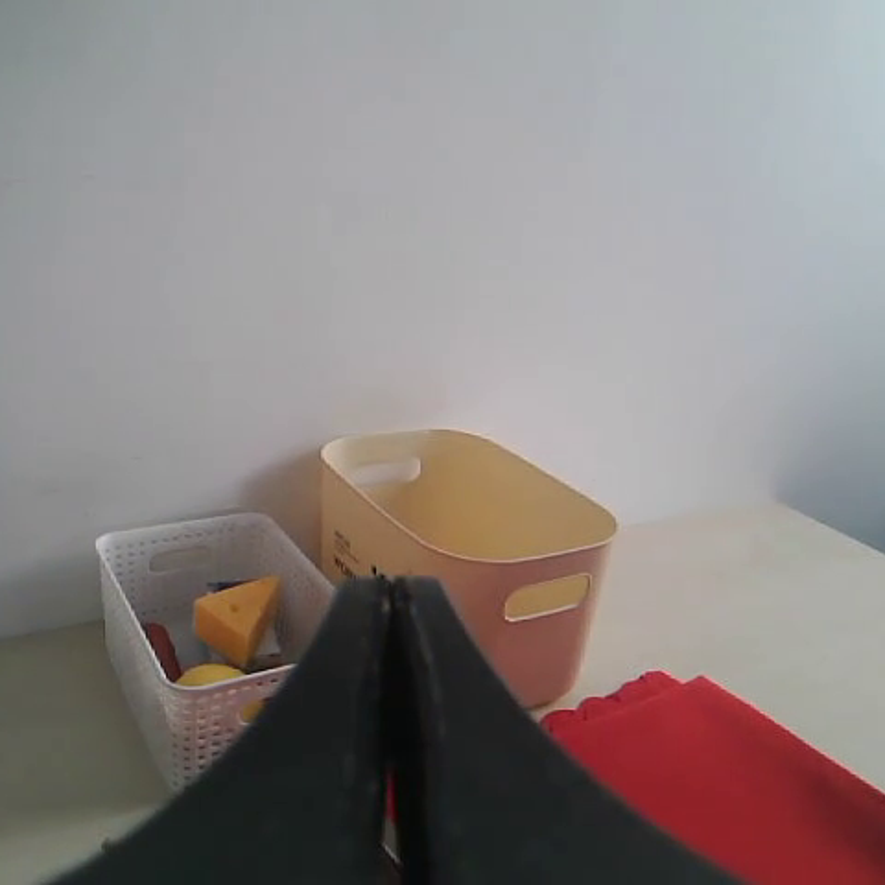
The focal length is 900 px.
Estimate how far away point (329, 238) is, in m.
0.74
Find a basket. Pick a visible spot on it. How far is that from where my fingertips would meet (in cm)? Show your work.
Where the fingertips would meet: pixel (400, 643), depth ≈ 12.0 cm
Basket: pixel (447, 506), depth ≈ 87.5 cm
Ahead = object depth − fingertip depth = 87.5 − 12.0 = 75.5 cm
Right of the fingertips ≈ 5.6 cm
Down from the fingertips ≈ 6.9 cm
Straight-line distance = √(ahead² + right² + down²) = √(75.5² + 5.6² + 6.9²) = 76.0 cm
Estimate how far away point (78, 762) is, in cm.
60.2
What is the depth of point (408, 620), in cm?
10.1
